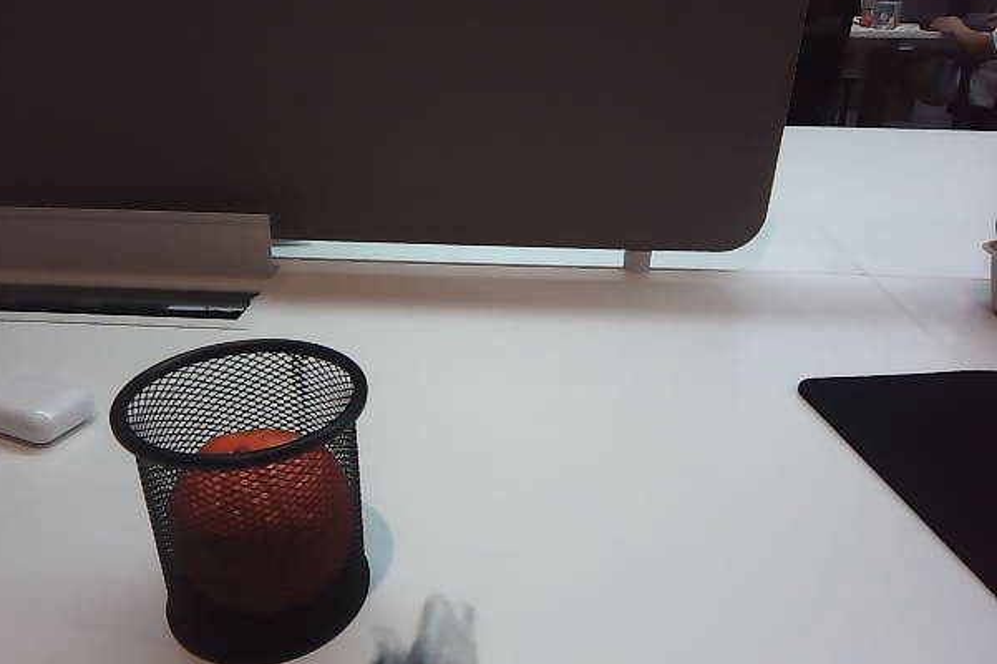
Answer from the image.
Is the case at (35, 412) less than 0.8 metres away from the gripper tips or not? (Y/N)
Y

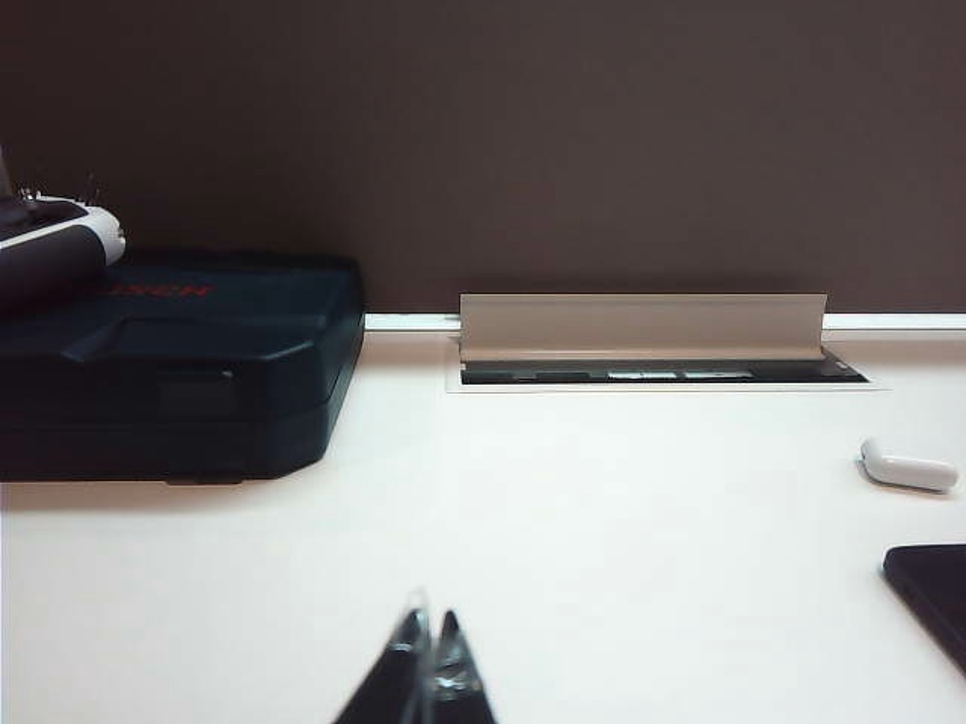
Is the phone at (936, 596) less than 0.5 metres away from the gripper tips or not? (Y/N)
Y

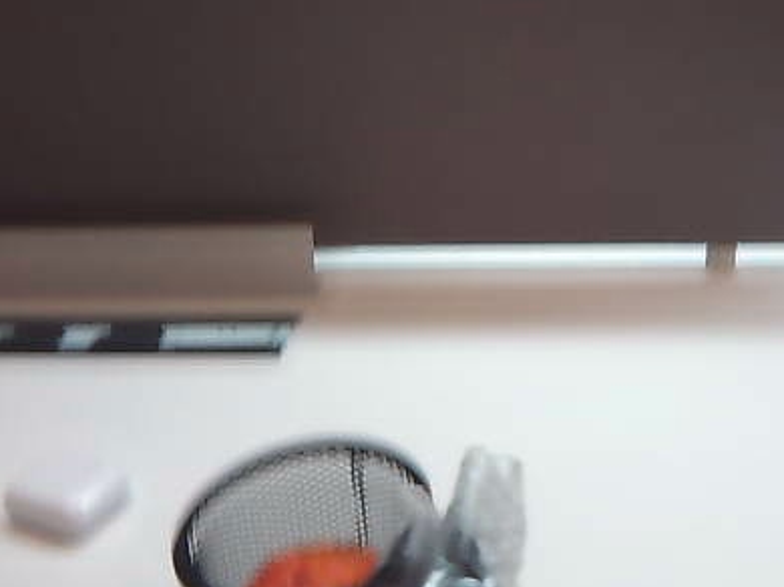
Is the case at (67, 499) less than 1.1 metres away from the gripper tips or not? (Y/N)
Y

